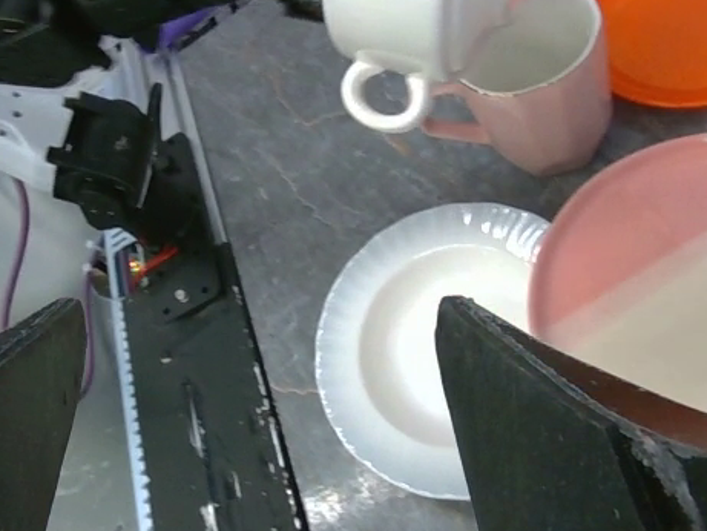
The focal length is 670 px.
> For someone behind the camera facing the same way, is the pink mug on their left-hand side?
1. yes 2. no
2
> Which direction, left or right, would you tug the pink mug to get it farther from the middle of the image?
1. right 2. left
1
